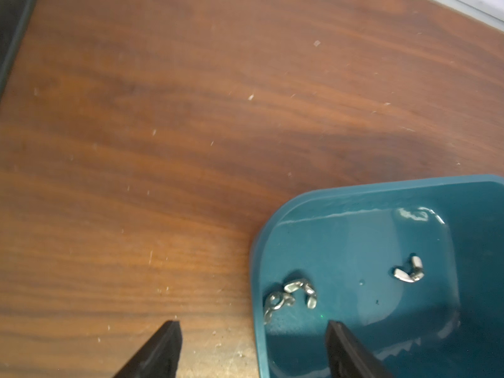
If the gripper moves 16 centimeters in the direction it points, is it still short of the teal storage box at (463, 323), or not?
no
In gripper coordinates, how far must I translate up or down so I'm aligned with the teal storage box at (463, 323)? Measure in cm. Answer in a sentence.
For the arm to point straight at the teal storage box at (463, 323), its up/down shift in the gripper's frame is 11.7 centimeters down.
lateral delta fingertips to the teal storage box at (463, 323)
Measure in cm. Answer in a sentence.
With respect to the gripper tips, the lateral displacement of the teal storage box at (463, 323) is 22.6 centimeters to the right.
